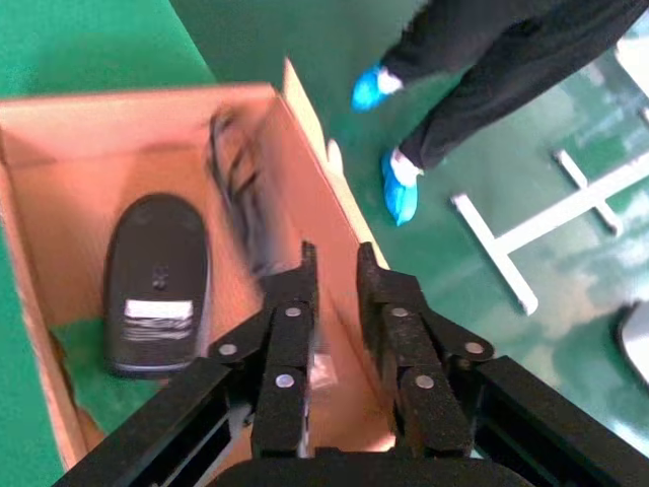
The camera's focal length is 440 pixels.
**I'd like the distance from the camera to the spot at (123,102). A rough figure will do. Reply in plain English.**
The distance between the lens and the spot at (123,102) is 0.26 meters.

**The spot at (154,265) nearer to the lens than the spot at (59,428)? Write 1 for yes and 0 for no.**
0

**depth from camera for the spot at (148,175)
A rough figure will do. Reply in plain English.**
In camera coordinates, the spot at (148,175) has a depth of 0.31 meters.

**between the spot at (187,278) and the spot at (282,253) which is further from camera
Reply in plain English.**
Between the spot at (187,278) and the spot at (282,253), the one lying at greater depth is the spot at (282,253).

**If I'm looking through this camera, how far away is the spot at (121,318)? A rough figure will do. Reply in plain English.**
The estimated depth of the spot at (121,318) from the camera is 0.23 meters.

